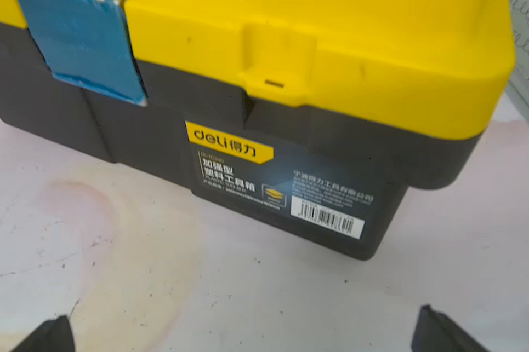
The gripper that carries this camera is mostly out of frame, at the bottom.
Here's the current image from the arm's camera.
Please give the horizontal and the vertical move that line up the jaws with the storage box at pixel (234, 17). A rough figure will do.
left 0 cm and up 6 cm
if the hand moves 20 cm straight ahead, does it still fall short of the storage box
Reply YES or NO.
NO
